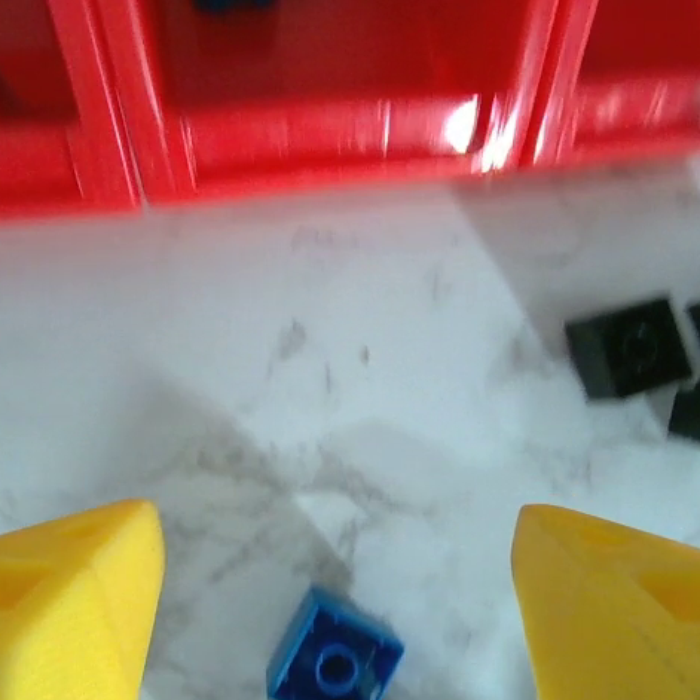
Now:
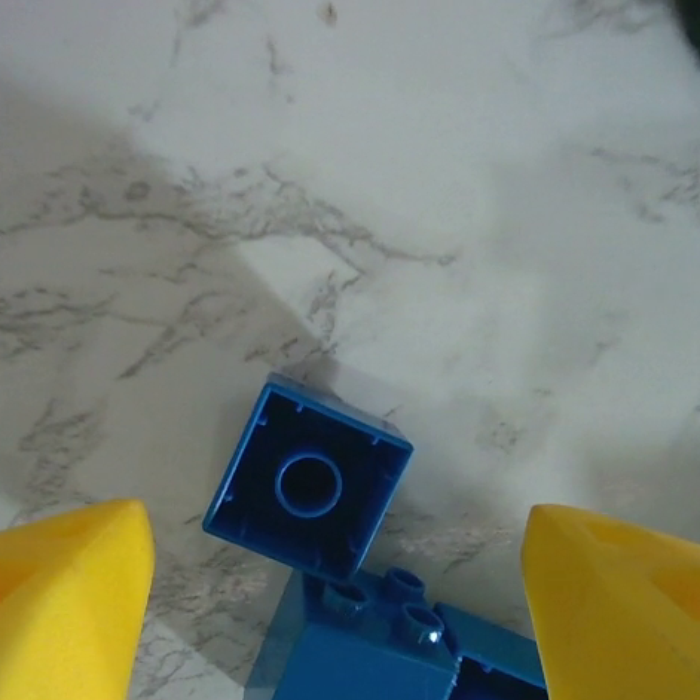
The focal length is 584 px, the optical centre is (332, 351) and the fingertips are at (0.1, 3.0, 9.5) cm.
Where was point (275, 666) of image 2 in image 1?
out of view
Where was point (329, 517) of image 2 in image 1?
[348, 696]
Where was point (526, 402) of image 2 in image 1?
[478, 611]
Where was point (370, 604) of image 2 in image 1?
out of view
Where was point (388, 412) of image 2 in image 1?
[386, 613]
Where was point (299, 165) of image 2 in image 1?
[339, 446]
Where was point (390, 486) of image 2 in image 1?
[388, 674]
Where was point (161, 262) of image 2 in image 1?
[245, 504]
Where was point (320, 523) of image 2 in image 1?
[342, 699]
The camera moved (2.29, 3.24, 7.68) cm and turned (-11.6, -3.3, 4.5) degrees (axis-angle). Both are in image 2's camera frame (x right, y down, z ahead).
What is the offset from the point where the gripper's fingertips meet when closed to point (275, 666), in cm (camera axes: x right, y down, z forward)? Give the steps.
Same point in image 1: out of view, so can't triangulate
Estimated depth ≈ 11.7 cm
Right of the camera = (x - centre x) · depth / focal length = (275 - 332) · 11.7 / 584 = -1.1 cm
Down from the camera = (y - centre y) · depth / focal length = (666 - 351) · 11.7 / 584 = 6.3 cm
Offset = (right, down, depth) - fingertips = (-1.1, 6.3, 11.7) - (0.1, 3.0, 9.5) = (-1.2, 3.3, 2.2) cm
Between the fingers? no
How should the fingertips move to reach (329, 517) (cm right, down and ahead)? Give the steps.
Same point in image 1: (348, 696)
Lens distortion: small
Without the rotation = (348, 696) rotated by (11.6, 3.3, -4.5) degrees = (399, 550)
Shift in x = 399 - 329 = 70 px
Pixels from centre = 399 - 332 = 67 px
Depth = (focal length · move right - pixels from centre · move ahead) / shift = (584 · 2.29 - 67 · 7.68) / 70 = (1337.36 - 514.56) / 70 = 822.8 / 70 = 11.8 cm
Right of the camera = (x - centre x) · depth / focal length = (329 - 332) · 11.8 / 584 = -0.1 cm
Down from the camera = (y - centre y) · depth / focal length = (517 - 351) · 11.8 / 584 = 3.4 cm
Offset = (right, down, depth) - fingertips = (-0.1, 3.4, 11.8) - (0.1, 3.0, 9.5) = (-0.2, 0.4, 2.3) cm
Between the fingers? no
